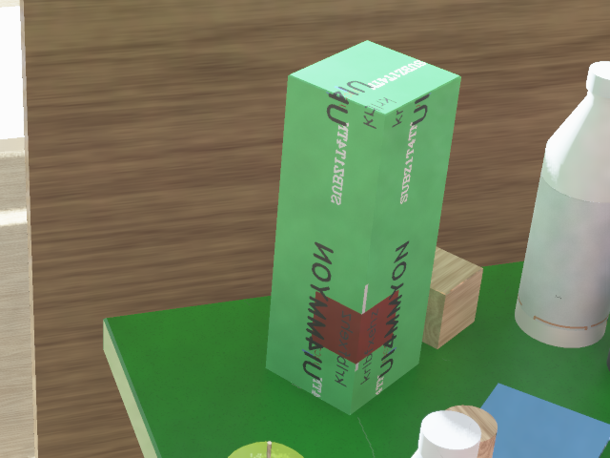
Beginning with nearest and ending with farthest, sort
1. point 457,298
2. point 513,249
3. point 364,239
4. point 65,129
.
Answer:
point 364,239, point 457,298, point 65,129, point 513,249

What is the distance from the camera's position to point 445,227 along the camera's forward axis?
4.401ft

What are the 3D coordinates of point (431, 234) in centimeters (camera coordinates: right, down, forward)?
(8.1, 0.3, 87.6)

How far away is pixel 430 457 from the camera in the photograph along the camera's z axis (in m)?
0.674

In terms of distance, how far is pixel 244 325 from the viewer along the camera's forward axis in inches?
37.86

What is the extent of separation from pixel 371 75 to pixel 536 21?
1.572ft

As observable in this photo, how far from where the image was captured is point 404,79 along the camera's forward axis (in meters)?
0.815

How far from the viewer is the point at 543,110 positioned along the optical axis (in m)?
1.308

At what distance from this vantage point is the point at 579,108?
0.907m

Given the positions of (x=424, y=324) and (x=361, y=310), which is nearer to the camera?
(x=361, y=310)

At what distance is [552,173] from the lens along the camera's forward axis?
91.7 cm

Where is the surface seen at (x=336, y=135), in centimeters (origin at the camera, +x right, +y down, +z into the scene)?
(1.9, -5.5, 80.1)

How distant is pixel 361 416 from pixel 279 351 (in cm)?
7.0

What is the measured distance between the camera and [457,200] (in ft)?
4.361

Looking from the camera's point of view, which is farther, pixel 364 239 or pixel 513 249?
pixel 513 249

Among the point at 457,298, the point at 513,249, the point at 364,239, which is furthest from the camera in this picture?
the point at 513,249

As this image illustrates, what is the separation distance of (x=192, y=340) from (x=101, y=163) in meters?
0.283

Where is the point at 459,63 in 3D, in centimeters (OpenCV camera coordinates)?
(14.2, -15.2, 124.7)

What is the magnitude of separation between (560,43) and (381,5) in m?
0.195

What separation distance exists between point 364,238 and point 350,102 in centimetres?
8.5

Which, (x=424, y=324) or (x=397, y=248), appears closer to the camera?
(x=397, y=248)

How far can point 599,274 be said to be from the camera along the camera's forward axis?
0.939 metres

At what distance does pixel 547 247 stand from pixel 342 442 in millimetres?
204
